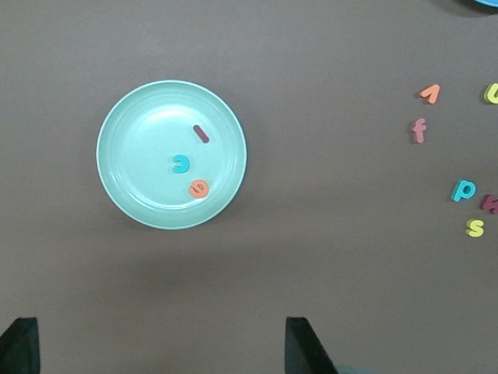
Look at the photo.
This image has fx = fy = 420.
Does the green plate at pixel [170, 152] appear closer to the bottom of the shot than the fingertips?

no

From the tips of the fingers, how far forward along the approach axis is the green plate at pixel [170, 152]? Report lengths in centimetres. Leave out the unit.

41.0

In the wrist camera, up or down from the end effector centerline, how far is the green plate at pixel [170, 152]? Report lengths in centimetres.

up 4.8

